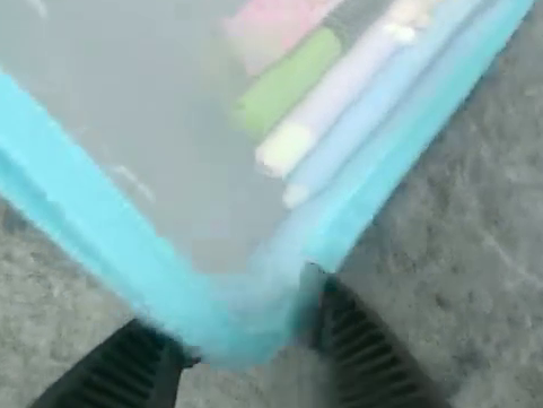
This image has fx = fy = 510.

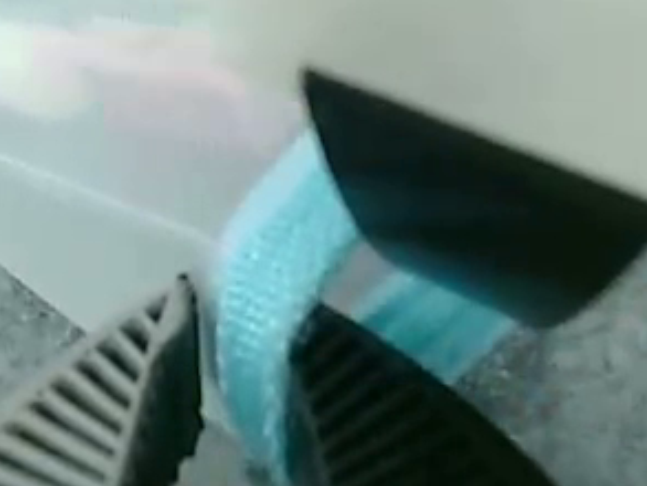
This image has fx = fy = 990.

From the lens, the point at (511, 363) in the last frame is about 20.9 centimeters away.
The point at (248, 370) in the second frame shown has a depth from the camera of 11.5 centimeters.
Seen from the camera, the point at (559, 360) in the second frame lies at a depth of 20.8 centimeters.
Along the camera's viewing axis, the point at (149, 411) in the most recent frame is 10.5 centimeters out.
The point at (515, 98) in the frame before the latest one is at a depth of 20.5 centimeters.
